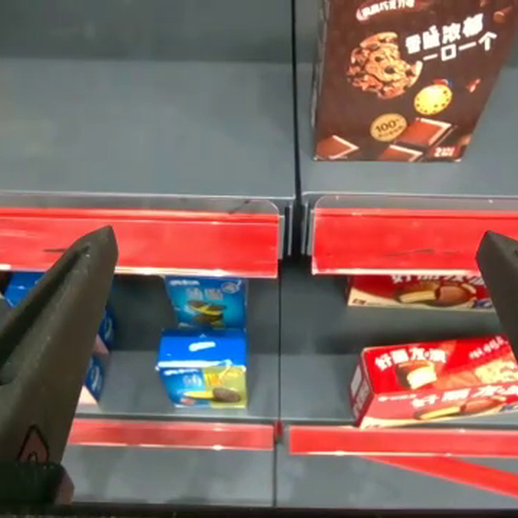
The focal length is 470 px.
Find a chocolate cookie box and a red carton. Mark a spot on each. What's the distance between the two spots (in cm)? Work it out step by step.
Chocolate cookie box: at (415, 52), depth ≈ 23.2 cm
Red carton: at (423, 382), depth ≈ 50.7 cm
Difference across the image ≈ 25.8 cm
Depth difference = 50.7 − 23.2 = 27.5 cm
Total distance = √(difference across the image² + depth difference²) = √(25.8² + 27.5²) = 37.7 cm
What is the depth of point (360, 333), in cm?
64.9
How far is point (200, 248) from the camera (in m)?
0.276
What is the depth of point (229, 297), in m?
0.582
